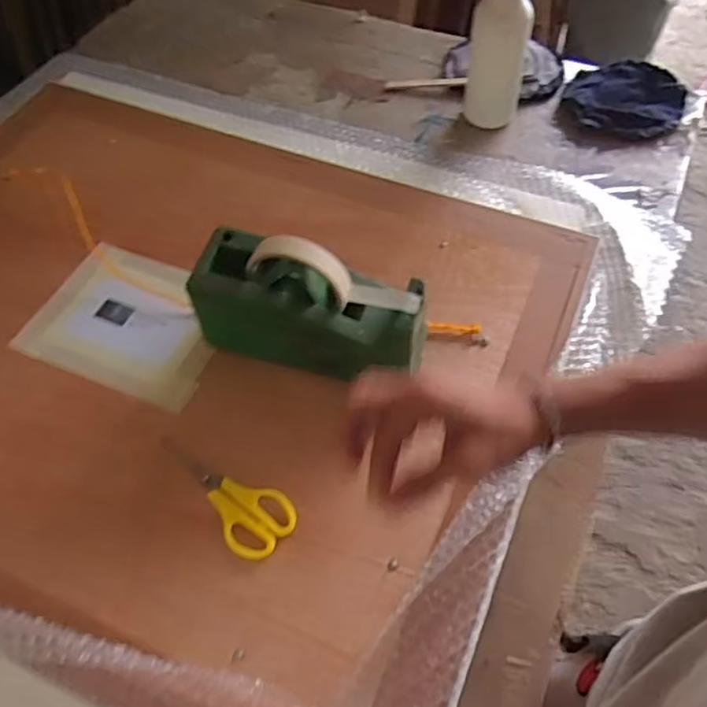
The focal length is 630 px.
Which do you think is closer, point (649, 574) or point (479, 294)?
point (479, 294)

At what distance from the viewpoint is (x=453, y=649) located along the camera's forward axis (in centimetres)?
45.9

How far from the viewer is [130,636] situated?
475mm

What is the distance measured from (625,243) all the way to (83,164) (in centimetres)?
64.7

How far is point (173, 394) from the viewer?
1.917ft

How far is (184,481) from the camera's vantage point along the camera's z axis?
1.759 ft

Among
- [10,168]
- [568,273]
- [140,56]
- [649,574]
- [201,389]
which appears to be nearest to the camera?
[201,389]

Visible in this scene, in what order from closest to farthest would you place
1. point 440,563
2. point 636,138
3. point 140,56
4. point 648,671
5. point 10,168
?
point 648,671, point 440,563, point 10,168, point 636,138, point 140,56

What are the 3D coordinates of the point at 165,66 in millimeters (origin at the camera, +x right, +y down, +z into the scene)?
(-287, -439, 958)

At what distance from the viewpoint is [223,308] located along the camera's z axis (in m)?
0.551

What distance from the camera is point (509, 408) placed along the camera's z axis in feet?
1.242

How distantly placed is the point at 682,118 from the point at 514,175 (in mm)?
266

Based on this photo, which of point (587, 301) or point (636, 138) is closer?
point (587, 301)

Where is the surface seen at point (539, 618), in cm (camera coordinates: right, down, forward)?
(15.1, 21.4, 50.7)

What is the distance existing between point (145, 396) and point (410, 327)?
25.8 centimetres

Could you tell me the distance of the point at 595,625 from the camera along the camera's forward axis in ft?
4.107

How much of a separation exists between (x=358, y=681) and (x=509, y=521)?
0.170 meters

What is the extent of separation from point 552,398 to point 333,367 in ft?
0.759

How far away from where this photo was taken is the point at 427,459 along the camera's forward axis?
36.8 centimetres

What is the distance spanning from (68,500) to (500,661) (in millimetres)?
376

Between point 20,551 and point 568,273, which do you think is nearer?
point 20,551

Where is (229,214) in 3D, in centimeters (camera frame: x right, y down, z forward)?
(-14.2, -16.0, 72.0)

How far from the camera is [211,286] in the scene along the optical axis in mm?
538
